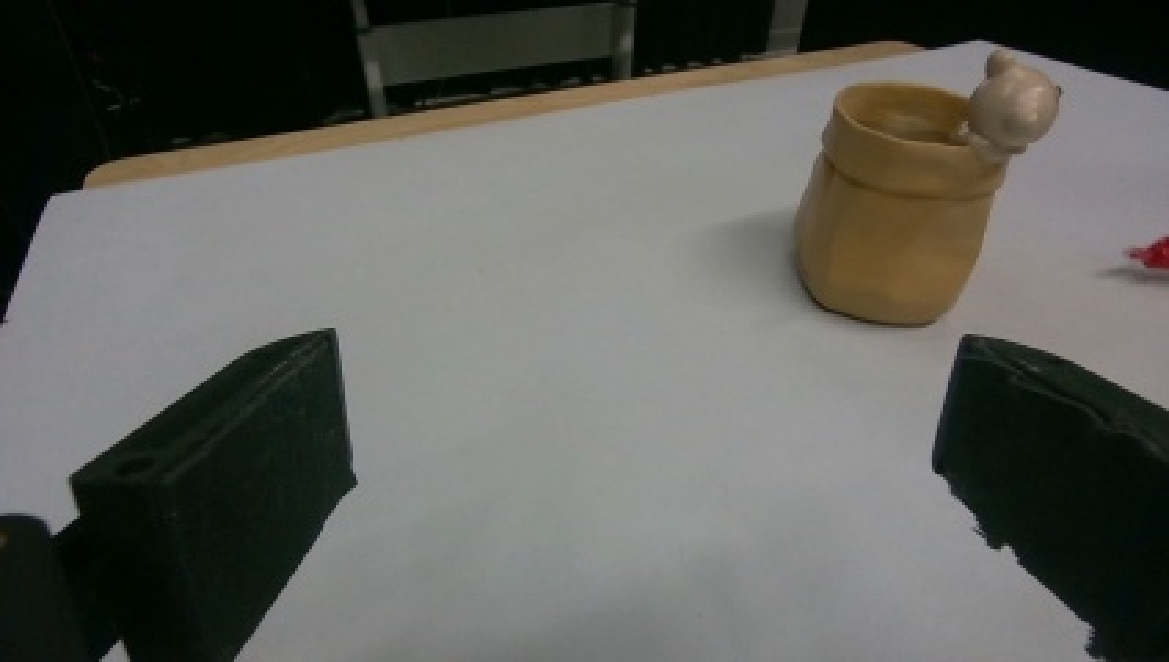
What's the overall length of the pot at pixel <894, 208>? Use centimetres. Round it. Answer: 11 centimetres
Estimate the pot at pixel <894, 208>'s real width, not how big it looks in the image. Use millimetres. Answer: 69 millimetres
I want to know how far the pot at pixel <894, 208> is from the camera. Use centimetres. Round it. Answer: 23 centimetres
